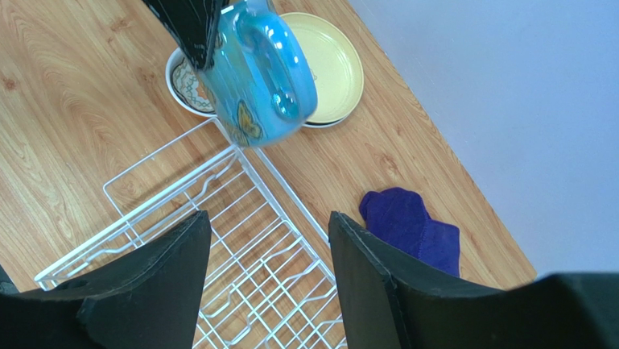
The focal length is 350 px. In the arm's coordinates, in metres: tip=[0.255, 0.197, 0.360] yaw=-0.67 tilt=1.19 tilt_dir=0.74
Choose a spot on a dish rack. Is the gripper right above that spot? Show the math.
Dish rack: pixel (270, 320)
Going straight down, the gripper lands at: (179, 258)
Offset right in the image ≈ 0.128 m
Offset up in the image ≈ -0.082 m
Image right, in the arm's axes = (cos(yaw), sin(yaw)) = (cos(-0.67), sin(-0.67)) = (0.784, -0.621)
Image up, in the arm's axes = (-sin(yaw), cos(yaw)) = (0.621, 0.784)
Move = offset right × image right + offset up × image up = 0.128 × (0.784, -0.621) + (-0.082) × (0.621, 0.784) = (0.049, -0.144) m
New position = tip + move = (0.255, 0.197) + (0.049, -0.144) = (0.304, 0.053) m
Distance to move = √(0.049² + (-0.144)²) = 0.152 m
Lined up (within 0.02 m)? 0.152 ≥ 0.02, so no
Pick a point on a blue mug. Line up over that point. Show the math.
Blue mug: pixel (257, 81)
Going straight down, the gripper lands at: (179, 258)
Offset right in the image ≈ 0.017 m
Offset up in the image ≈ 0.110 m
Image right, in the arm's axes = (cos(yaw), sin(yaw)) = (cos(-0.67), sin(-0.67)) = (0.784, -0.621)
Image up, in the arm's axes = (-sin(yaw), cos(yaw)) = (0.621, 0.784)
Move = offset right × image right + offset up × image up = 0.017 × (0.784, -0.621) + 0.110 × (0.621, 0.784) = (0.082, 0.076) m
New position = tip + move = (0.255, 0.197) + (0.082, 0.076) = (0.337, 0.273) m
Distance to move = √(0.082² + 0.076²) = 0.112 m
Lined up before moving (within 0.02 m)? 0.112 ≥ 0.02, so no
